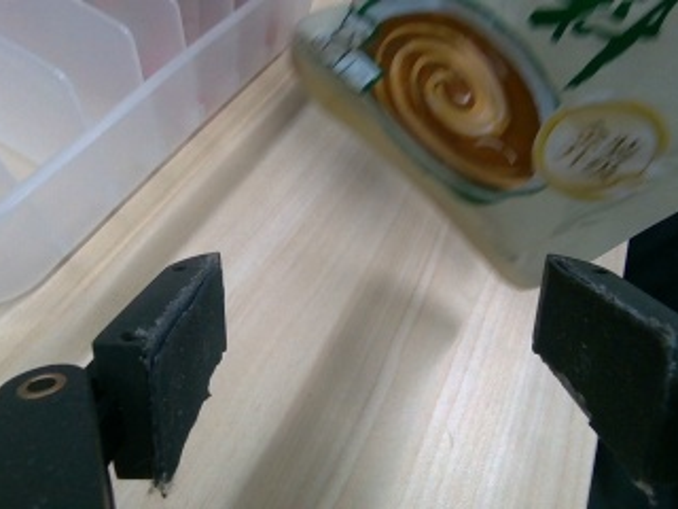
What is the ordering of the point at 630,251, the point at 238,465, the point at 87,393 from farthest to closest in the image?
the point at 630,251 → the point at 238,465 → the point at 87,393

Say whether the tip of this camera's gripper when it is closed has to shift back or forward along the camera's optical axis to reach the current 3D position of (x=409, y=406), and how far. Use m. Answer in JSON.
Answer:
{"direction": "forward", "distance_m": 0.052}

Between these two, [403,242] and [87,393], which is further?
[403,242]

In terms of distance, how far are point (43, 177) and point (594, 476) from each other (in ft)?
0.74

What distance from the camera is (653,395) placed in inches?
2.58

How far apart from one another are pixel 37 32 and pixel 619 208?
209 millimetres

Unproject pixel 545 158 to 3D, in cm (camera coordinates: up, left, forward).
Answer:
(2.9, -6.2, 13.8)

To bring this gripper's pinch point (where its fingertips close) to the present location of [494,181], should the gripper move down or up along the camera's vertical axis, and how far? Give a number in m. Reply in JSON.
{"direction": "up", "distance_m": 0.031}

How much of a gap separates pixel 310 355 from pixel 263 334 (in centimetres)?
1.9

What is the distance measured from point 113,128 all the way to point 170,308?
0.09m

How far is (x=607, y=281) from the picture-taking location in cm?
8.1

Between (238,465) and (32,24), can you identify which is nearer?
(238,465)

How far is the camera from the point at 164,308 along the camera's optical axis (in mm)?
73

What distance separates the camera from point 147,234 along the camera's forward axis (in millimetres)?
178

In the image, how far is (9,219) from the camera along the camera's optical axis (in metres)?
0.12

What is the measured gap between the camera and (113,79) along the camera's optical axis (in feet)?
0.52

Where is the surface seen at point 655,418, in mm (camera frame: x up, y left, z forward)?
(-23, -45, 65)

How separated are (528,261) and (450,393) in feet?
0.18

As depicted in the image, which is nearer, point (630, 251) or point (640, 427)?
point (640, 427)

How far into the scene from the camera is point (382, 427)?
160 mm

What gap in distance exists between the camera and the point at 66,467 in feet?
0.16

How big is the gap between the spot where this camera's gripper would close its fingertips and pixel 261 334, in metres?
0.07

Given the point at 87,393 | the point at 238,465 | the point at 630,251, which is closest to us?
the point at 87,393

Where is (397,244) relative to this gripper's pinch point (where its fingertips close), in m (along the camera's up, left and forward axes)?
(0.012, -0.015, 0.085)

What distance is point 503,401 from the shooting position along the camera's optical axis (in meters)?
0.17

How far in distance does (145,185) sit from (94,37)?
59 mm

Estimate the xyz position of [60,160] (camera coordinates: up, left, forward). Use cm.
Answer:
(2.6, 7.7, 12.7)
